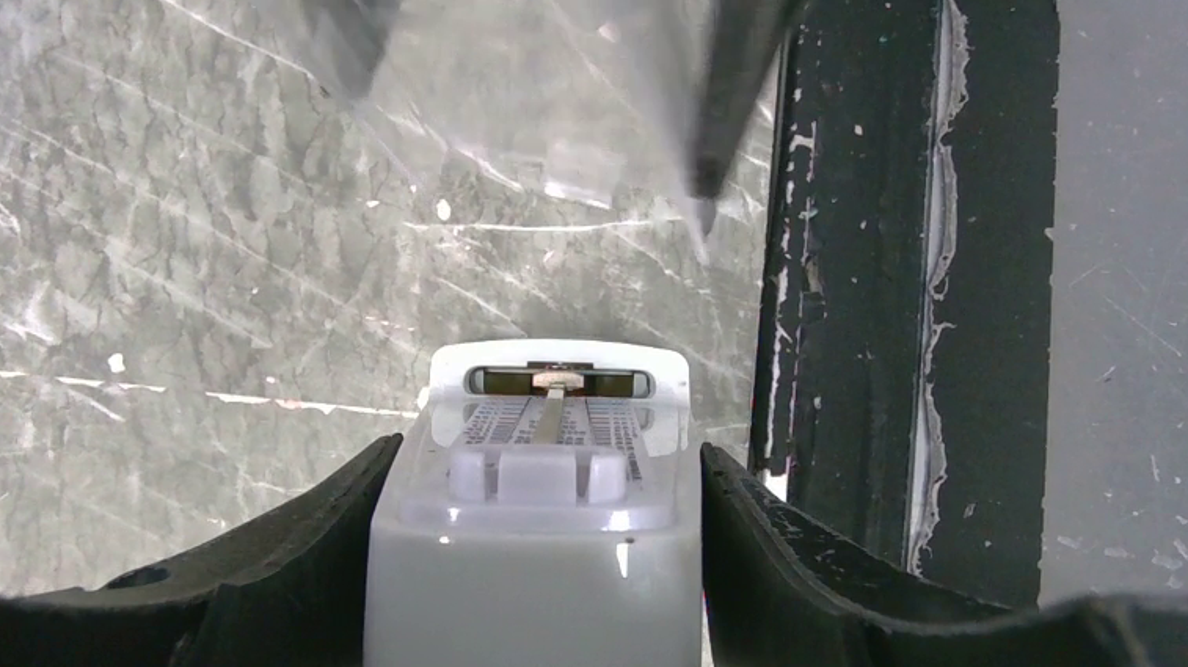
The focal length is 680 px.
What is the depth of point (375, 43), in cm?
28.0
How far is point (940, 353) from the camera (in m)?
0.28
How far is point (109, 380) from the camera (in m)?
0.27
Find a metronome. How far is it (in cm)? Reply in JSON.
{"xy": [532, 628], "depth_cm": 7.4}
